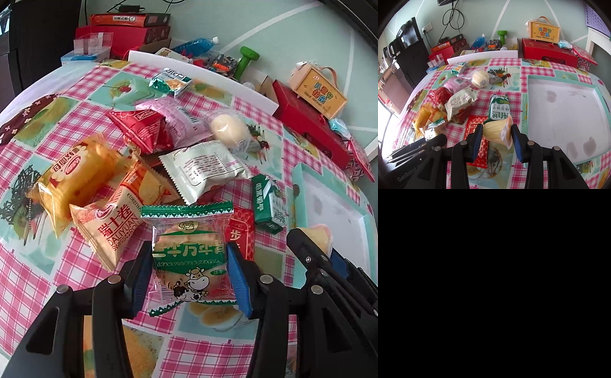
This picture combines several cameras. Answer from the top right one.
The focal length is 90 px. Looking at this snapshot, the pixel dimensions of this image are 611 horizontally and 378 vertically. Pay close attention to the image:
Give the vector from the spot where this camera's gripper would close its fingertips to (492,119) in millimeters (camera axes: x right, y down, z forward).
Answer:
(-7, -4, 39)

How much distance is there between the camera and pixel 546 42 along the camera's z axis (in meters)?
0.429

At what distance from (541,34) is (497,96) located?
1.772 ft

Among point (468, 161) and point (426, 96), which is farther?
point (426, 96)

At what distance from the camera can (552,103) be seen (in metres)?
0.199

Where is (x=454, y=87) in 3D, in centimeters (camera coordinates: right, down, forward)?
(-12.7, -4.6, 24.9)

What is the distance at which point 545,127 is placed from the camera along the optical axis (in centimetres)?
16.7

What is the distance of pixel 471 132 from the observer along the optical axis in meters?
0.179

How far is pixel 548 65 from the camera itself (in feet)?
0.952

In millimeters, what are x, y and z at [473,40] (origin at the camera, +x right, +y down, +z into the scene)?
(-195, -523, 607)

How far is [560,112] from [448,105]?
0.901 feet

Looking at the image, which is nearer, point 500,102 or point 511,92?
point 500,102

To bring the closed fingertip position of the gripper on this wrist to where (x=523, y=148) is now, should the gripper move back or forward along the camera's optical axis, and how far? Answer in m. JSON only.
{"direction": "back", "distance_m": 0.059}

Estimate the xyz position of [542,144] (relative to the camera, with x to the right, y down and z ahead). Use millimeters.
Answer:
(93, 83, 148)

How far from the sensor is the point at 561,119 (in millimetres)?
169

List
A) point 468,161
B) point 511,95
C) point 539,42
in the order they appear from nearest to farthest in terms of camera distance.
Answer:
1. point 468,161
2. point 511,95
3. point 539,42

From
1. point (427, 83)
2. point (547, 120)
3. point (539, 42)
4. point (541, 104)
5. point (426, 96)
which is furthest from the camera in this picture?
point (539, 42)

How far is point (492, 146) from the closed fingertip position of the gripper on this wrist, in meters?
0.063

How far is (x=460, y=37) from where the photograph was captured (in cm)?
54.8

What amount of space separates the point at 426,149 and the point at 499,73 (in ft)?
0.978

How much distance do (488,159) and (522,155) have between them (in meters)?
0.112

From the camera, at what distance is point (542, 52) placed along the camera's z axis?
1.185ft

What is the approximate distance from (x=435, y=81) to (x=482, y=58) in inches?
10.10

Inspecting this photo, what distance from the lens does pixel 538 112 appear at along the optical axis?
19.3cm

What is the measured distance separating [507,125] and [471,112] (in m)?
0.141

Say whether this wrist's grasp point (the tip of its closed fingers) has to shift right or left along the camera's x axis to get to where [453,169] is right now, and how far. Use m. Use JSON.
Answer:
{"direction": "left", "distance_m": 0.031}

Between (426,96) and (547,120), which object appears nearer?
(547,120)
